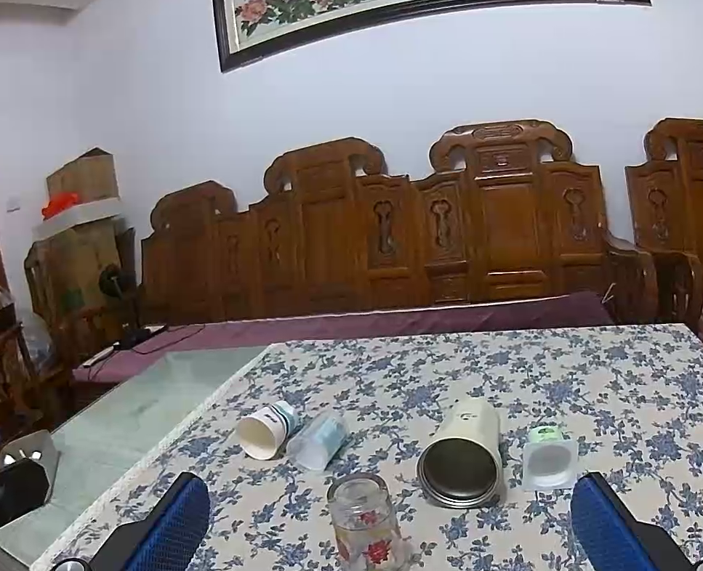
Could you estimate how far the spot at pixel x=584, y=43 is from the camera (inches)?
approx. 52.6 inches
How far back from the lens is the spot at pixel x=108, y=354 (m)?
approx. 1.720 metres
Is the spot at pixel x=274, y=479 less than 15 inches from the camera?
no
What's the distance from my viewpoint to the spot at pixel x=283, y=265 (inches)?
approx. 73.3 inches
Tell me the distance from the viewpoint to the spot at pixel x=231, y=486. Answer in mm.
approx. 551 millimetres
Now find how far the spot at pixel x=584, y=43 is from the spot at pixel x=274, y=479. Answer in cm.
approx. 171.1 centimetres
